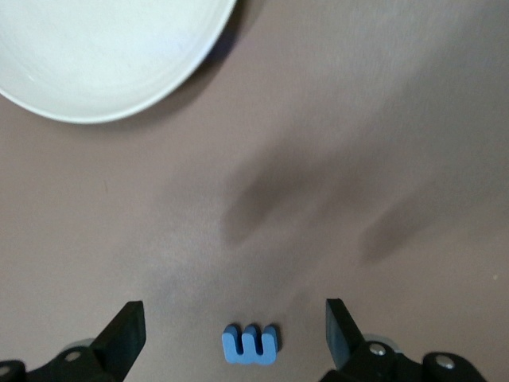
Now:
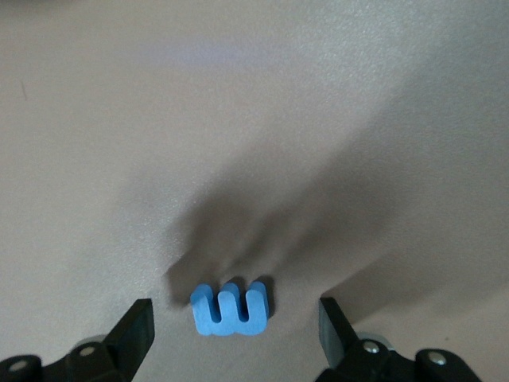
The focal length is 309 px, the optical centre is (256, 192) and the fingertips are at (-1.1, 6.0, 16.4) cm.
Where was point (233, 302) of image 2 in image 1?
[252, 341]
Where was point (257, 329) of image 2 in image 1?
[269, 361]
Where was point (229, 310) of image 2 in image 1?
[249, 346]
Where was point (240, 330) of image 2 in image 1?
[257, 361]
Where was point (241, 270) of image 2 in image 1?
[258, 318]
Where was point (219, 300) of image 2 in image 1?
[242, 338]
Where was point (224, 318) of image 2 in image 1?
[245, 352]
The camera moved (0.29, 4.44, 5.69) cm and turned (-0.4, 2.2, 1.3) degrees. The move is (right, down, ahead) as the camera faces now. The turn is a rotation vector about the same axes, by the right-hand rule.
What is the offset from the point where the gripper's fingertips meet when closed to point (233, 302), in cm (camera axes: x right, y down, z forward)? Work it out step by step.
Match in image 1: (252, 341)
Lens distortion: small
Without the rotation = (252, 341) rotated by (0.4, -2.2, -1.3) degrees = (244, 339)
Parallax in y = 339 − 302 = 37 px
Pixels from centre = 339 − 192 = 147 px
Depth = (focal length × move down − pixels from centre × move ahead) / parallax = (309 × 4.44 − 147 × 5.69) / 37 = (1371.96 − 836.43) / 37 = 535.53 / 37 = 14.5 cm
Right of the camera = (x − centre x) × depth / focal length = (233 − 256) × 14.5 / 309 = -1.1 cm
Down from the camera = (y − centre y) × depth / focal length = (302 − 192) × 14.5 / 309 = 5.2 cm
Offset = (right, down, depth) − fingertips = (-1.1, 5.2, 14.5) − (-1.1, 6.0, 16.4) = (0.0, -0.8, -1.9) cm
Between the fingers? maybe
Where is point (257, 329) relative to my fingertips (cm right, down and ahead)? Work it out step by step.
Match in image 1: (269, 361)
Lens distortion: small
Without the rotation = (269, 361) rotated by (0.4, -2.2, -1.3) degrees = (261, 358)
Parallax in y = 358 − 329 = 29 px
Pixels from centre = 358 − 192 = 166 px
Depth = (focal length × move down − pixels from centre × move ahead) / parallax = (309 × 4.44 − 166 × 5.69) / 29 = (1371.96 − 944.54) / 29 = 427.42 / 29 = 14.7 cm
Right of the camera = (x − centre x) × depth / focal length = (257 − 256) × 14.7 / 309 = 0.0 cm
Down from the camera = (y − centre y) × depth / focal length = (329 − 192) × 14.7 / 309 = 6.5 cm
Offset = (right, down, depth) − fingertips = (0.0, 6.5, 14.7) − (-1.1, 6.0, 16.4) = (1.1, 0.5, -1.7) cm
Between the fingers? yes
